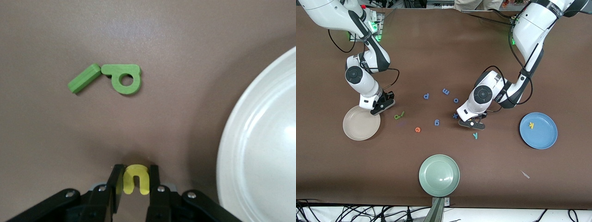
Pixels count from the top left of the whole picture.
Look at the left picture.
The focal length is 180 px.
Q1. camera to the beige plate at (263, 153) distance pls
Round it. Use a full sentence.
A1. The camera depth at the beige plate at (263, 153) is 14 cm.

Q2. What is the depth value of point (77, 124)? Round it. Use a full sentence.
A2. The estimated depth of point (77, 124) from the camera is 16 cm.

Q3. Is the distance from the camera to point (98, 153) smaller than the distance from the camera to point (82, 204)? (Y/N)
A3. N

Q4. So how far away from us is point (177, 23) in this picture? Round it. Use a full sentence.
A4. The camera is separated from point (177, 23) by 15 cm.

Q5. Guess how far point (62, 81) is from the lens. Round it. Use a full sentence.
A5. From the viewpoint of this photo, point (62, 81) is 16 cm away.

Q6. Estimate the distance between the camera and point (280, 127). Round it. Use a full sentence.
A6. The camera is separated from point (280, 127) by 14 cm.

